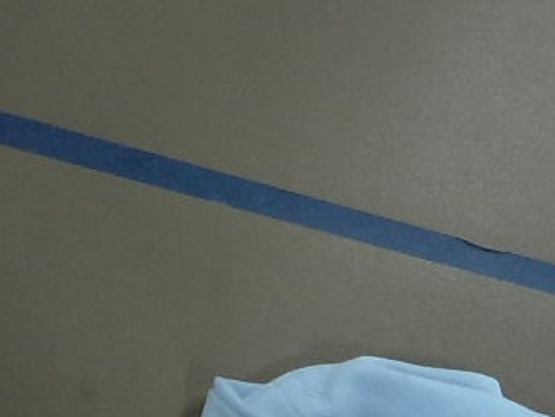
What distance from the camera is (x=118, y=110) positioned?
0.231m

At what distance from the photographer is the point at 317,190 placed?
0.233 meters

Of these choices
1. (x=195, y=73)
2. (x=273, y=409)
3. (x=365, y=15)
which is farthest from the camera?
(x=365, y=15)

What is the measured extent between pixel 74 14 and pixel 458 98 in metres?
0.122

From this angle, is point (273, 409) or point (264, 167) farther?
point (264, 167)

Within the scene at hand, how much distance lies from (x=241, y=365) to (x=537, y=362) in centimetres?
8.8

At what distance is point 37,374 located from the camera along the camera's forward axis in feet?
0.637

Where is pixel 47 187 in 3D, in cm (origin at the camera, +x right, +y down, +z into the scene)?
(-6.3, -0.6, 21.6)

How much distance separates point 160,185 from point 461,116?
0.101 metres

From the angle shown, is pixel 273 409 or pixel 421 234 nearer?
pixel 273 409

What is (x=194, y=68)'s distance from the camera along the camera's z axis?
0.794ft

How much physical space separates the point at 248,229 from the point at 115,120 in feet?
0.163

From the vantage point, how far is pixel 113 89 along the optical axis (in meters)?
0.233

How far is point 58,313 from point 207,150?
0.064m

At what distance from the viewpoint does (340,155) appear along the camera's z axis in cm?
24.0

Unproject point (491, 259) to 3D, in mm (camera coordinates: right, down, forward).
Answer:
(65, 16, 236)

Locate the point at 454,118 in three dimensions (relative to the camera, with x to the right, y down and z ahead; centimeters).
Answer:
(5.7, -2.9, 25.6)

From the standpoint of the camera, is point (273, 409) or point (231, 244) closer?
point (273, 409)

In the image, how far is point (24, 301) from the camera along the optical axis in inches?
7.93

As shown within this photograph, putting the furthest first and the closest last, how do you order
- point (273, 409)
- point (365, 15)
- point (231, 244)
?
point (365, 15), point (231, 244), point (273, 409)

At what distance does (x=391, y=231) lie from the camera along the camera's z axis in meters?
0.233

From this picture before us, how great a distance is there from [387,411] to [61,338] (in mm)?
86

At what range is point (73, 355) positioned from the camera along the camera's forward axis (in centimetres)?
19.8
